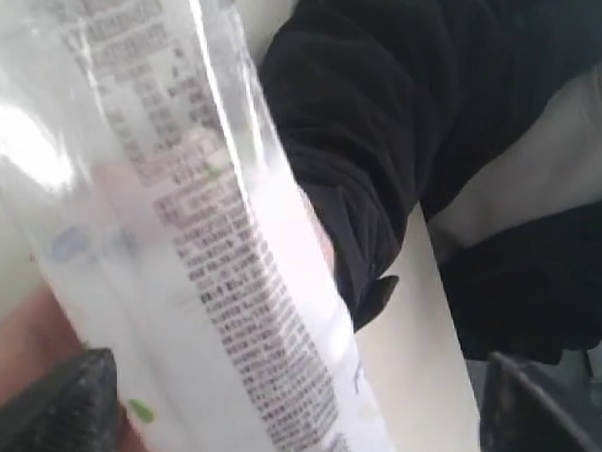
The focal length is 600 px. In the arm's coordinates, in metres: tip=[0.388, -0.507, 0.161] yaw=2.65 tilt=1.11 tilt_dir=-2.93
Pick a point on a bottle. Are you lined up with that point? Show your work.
Bottle: at (219, 312)
Where the gripper would land if lowered vertically: (294, 395)
Error right in the image: about -0.018 m
Error up in the image: about 0.015 m
Image right, in the arm's axes = (cos(yaw), sin(yaw)) = (cos(2.65), sin(2.65)) = (-0.882, 0.472)
Image up, in the arm's axes = (-sin(yaw), cos(yaw)) = (-0.472, -0.882)
Move = error right * image right + error up * image up = -0.018 * (-0.882, 0.472) + 0.015 * (-0.472, -0.882) = (0.009, -0.022) m
Target = tip + move = (0.388, -0.507) + (0.009, -0.022) = (0.397, -0.529) m
Length of the move = sqrt(0.009^2 + (-0.022)^2) = 0.024 m
Lined up (within 0.02 m)? 0.024 >= 0.02, so no
